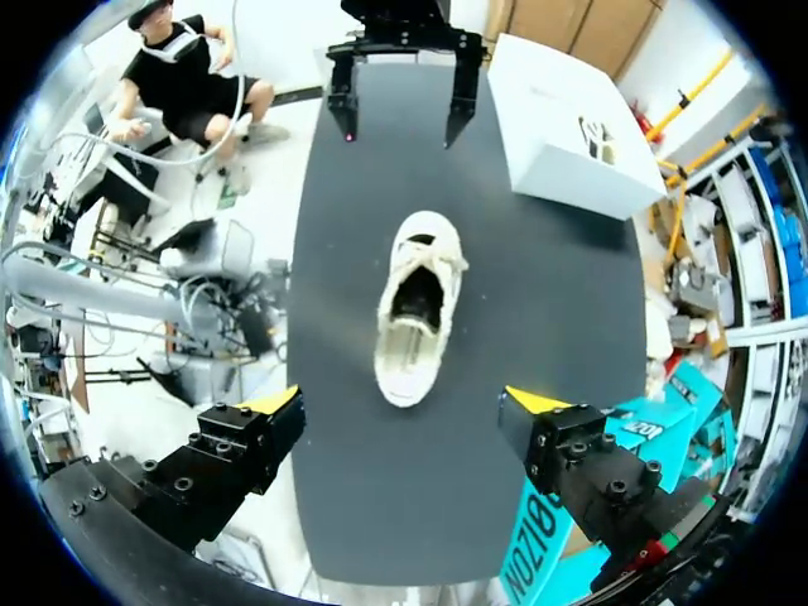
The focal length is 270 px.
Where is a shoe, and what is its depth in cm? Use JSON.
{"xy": [427, 264], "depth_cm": 31.6}
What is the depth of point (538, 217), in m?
0.41
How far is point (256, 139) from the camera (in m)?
1.23
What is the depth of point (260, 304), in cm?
100.8
